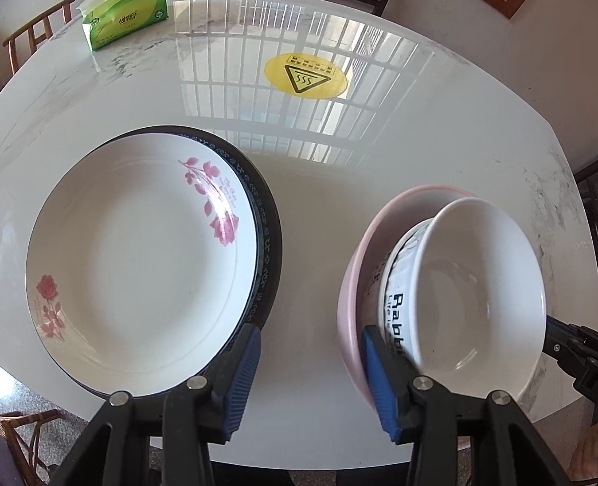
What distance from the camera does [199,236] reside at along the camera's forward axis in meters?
0.171

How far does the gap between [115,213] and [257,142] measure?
0.430 feet

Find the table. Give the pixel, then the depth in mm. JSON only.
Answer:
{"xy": [403, 151], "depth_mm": 256}

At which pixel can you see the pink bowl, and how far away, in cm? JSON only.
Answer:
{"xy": [358, 271], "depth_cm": 11.7}

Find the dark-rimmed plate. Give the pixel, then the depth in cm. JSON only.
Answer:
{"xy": [270, 240], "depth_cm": 15.9}

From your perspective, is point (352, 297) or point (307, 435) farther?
point (307, 435)

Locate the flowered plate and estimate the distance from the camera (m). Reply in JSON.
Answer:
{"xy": [137, 262], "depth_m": 0.160}

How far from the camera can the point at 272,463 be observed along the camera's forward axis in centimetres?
14.2

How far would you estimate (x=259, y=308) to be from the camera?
146 mm

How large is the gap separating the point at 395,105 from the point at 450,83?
0.185 m

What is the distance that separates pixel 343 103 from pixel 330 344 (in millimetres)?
238

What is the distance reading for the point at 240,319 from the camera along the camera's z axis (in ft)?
0.439

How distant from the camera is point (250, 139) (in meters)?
0.224

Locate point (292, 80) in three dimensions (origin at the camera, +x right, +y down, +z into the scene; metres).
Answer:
(-0.009, -0.181, 0.264)

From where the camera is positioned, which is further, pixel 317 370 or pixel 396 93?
pixel 396 93

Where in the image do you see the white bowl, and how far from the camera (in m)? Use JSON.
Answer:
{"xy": [482, 288], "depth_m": 0.144}

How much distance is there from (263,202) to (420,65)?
39.0 centimetres

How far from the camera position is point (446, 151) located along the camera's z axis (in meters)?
0.274

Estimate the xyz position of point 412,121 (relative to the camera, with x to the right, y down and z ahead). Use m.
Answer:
(0.132, -0.146, 0.279)

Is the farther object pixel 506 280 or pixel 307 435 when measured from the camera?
pixel 307 435

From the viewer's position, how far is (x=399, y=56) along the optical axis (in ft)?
1.116

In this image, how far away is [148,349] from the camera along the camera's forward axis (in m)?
0.142
